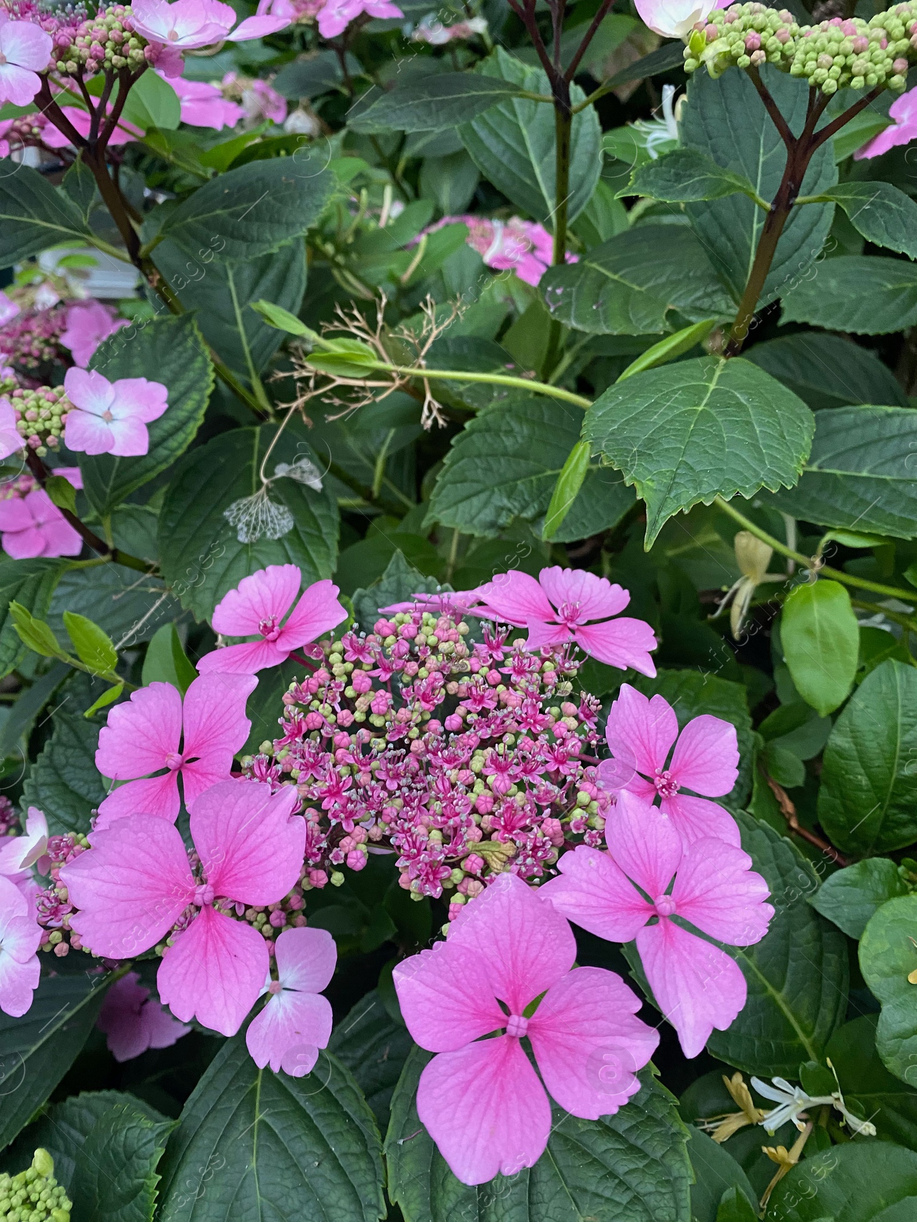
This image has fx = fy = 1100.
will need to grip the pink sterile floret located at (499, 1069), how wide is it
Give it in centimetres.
4.9 cm

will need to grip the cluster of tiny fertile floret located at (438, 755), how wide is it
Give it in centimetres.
6.5 cm

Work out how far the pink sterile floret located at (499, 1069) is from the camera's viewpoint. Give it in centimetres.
18.2 cm, roughly.

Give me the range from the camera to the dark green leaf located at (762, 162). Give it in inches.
About 11.0 in.

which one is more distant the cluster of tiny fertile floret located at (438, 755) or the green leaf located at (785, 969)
That would be the green leaf.

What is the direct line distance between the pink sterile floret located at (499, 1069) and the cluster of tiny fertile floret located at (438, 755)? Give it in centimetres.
Around 5.7 cm.

